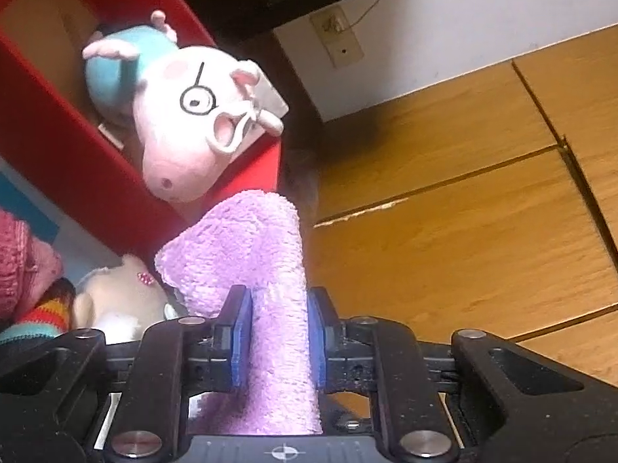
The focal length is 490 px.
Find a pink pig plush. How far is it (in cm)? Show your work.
Pixel: (195, 105)
Edge pixels: (136, 125), (256, 66)
Apparent span = √((256 - 136)² + (125 - 66)²) = 134 px
Physical span ≈ 7.7 cm
Depth = focal length · physical span / apparent span = 490 · 7.7 / 134 = 28.2 cm
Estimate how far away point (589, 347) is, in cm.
60.9
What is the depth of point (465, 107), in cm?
116.3
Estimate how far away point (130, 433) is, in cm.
6.1
